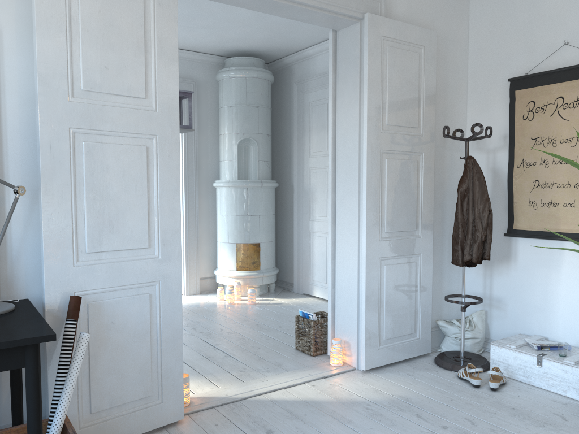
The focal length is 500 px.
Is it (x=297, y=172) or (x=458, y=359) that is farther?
(x=297, y=172)

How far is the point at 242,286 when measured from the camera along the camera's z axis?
580 cm

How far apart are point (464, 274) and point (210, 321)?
2373 millimetres

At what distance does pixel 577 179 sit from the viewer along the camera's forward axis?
3.23 meters

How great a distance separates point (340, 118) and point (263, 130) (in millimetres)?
2402

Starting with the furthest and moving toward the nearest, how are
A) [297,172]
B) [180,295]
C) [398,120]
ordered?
1. [297,172]
2. [398,120]
3. [180,295]

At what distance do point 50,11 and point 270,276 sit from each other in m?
4.11

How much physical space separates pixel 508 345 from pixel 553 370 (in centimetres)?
31

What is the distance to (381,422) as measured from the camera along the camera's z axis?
2.64m

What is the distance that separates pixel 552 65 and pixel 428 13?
3.03 feet

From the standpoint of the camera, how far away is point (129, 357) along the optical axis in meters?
2.40

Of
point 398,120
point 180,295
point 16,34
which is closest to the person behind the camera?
point 16,34

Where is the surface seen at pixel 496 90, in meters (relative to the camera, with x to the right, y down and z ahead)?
(1.53, -1.01, 3.71)

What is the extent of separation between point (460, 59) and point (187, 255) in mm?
3601

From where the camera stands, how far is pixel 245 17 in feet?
15.1

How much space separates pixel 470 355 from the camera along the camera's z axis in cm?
358

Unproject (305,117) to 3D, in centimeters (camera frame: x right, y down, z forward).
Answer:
(18, -124, 575)

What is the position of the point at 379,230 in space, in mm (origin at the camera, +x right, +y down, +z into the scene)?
(603, 27, 3350)

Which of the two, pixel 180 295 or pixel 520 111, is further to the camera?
pixel 520 111

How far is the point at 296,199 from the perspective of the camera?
5.94 meters

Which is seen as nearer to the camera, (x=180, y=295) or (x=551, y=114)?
(x=180, y=295)

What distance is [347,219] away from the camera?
135 inches

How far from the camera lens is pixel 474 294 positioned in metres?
3.94
